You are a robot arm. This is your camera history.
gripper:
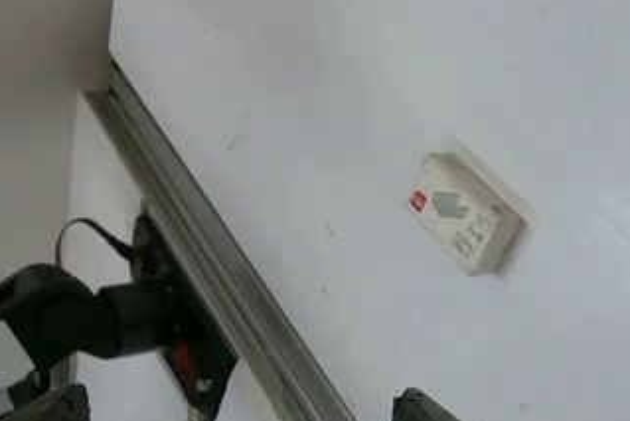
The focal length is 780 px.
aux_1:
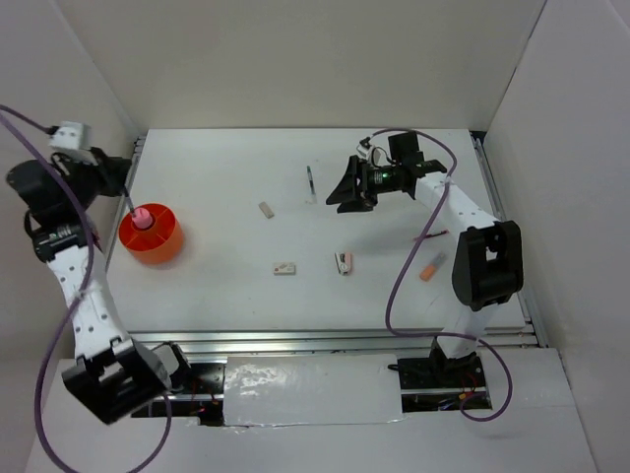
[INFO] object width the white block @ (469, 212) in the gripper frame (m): 0.03
